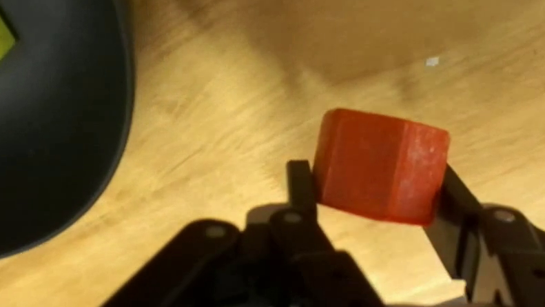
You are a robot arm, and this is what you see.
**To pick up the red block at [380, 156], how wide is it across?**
3.8 centimeters

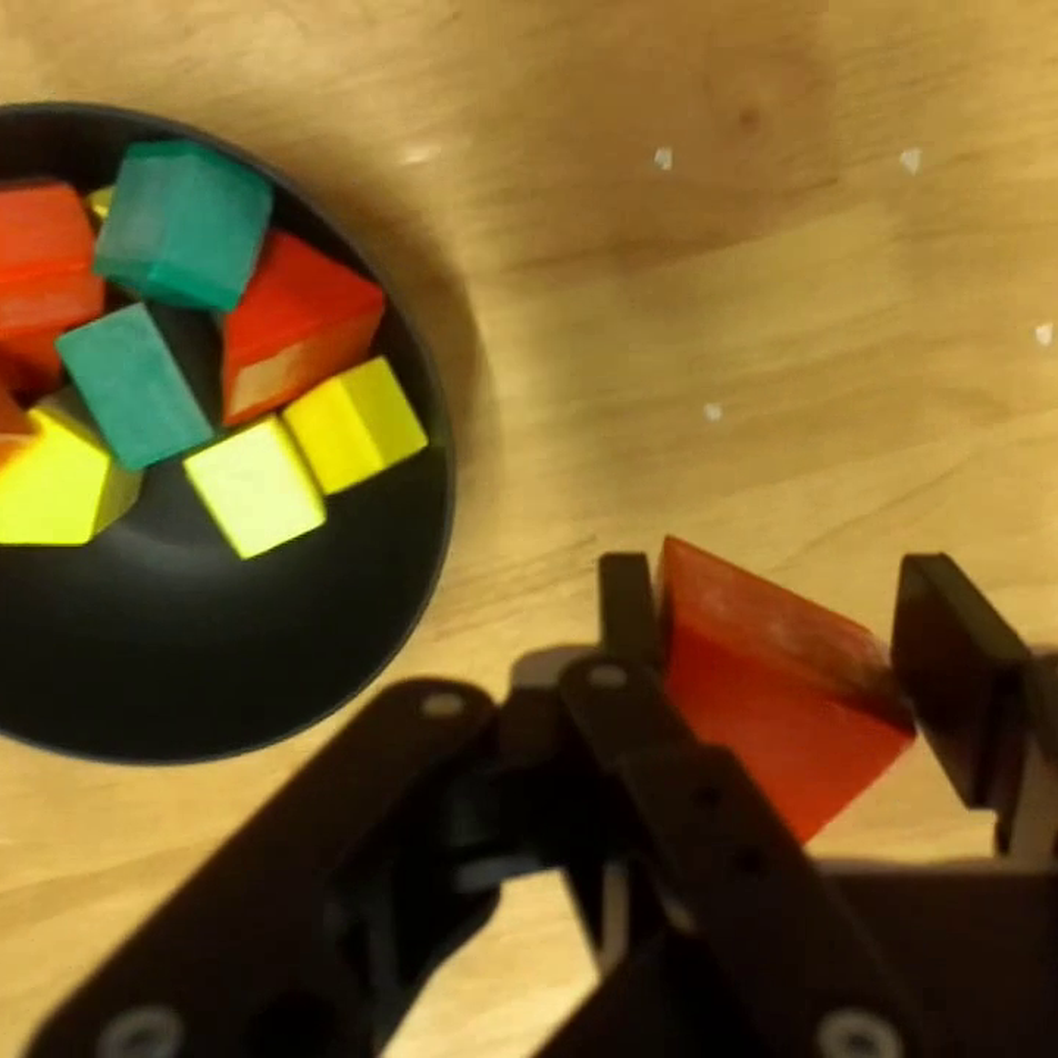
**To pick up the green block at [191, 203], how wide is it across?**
3.7 centimeters

